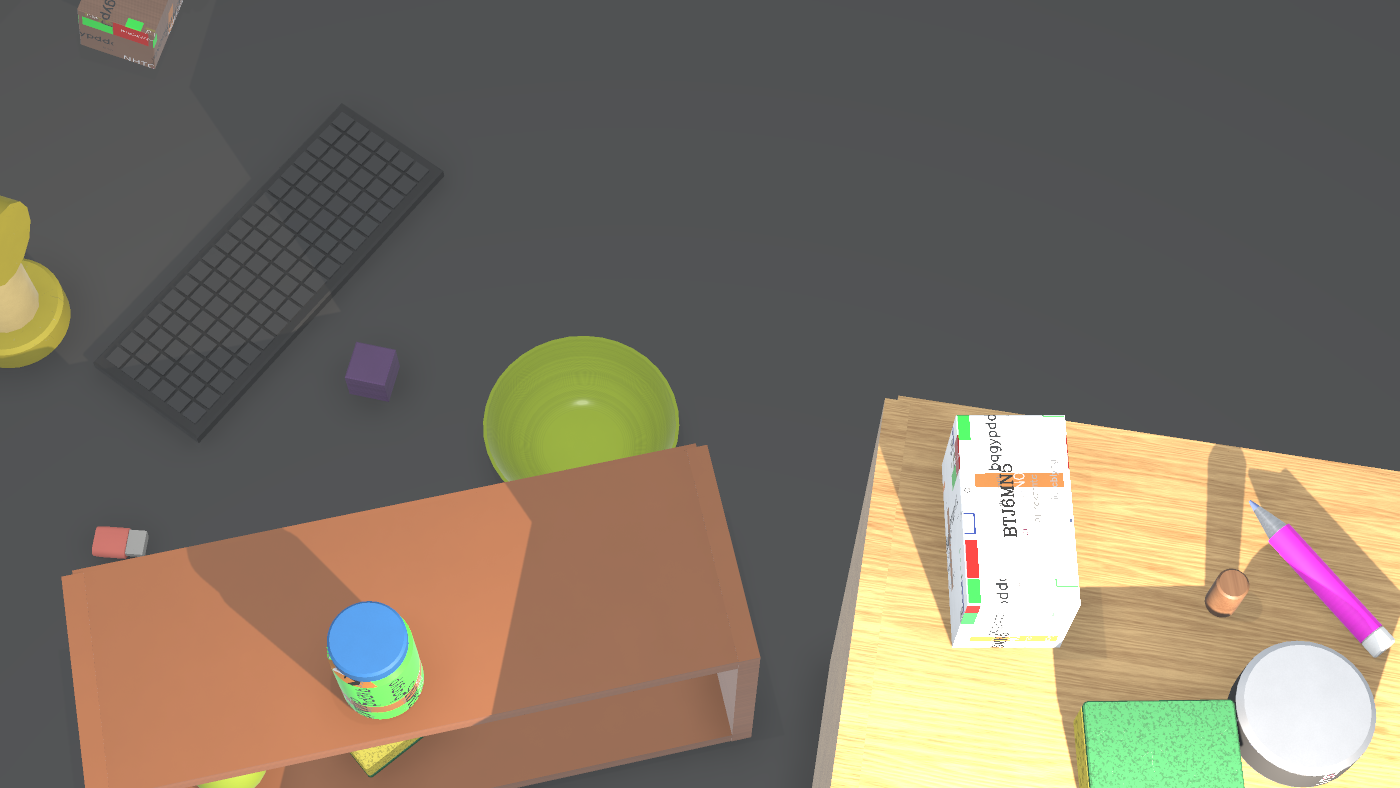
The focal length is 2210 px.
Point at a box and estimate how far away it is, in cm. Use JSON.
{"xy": [1009, 532], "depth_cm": 133.2}
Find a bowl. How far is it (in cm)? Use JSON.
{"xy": [577, 408], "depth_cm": 205.9}
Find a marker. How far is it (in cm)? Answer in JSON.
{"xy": [1324, 583], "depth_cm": 138.9}
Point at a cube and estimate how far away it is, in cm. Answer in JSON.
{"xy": [372, 371], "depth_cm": 203.5}
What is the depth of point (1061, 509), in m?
1.339
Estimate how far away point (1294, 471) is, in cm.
144.0
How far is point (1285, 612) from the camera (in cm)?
139.8
